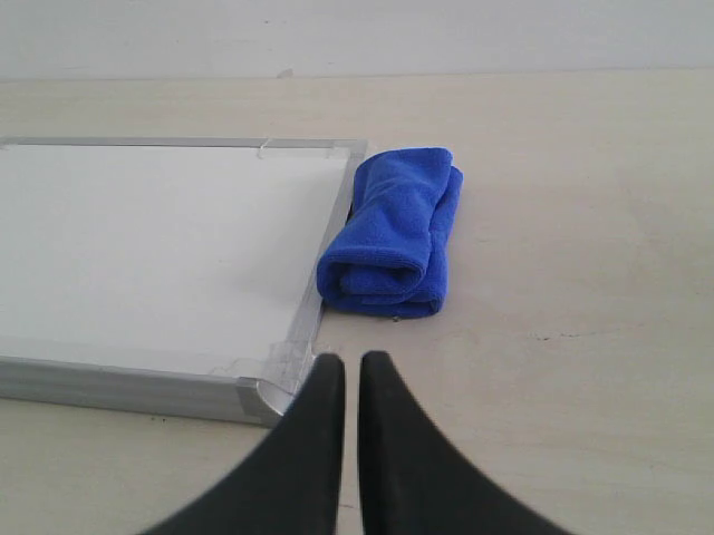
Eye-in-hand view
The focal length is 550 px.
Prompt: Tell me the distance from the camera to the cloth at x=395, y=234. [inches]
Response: About 13.4 inches from the camera.

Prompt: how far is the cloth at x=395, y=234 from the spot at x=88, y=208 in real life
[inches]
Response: ~11.9 inches

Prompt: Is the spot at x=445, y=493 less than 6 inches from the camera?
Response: yes

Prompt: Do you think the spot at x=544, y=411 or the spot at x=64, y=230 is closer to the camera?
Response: The spot at x=544, y=411 is in front.

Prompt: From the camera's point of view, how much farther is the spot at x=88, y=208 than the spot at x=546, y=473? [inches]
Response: 8.8 inches more distance.

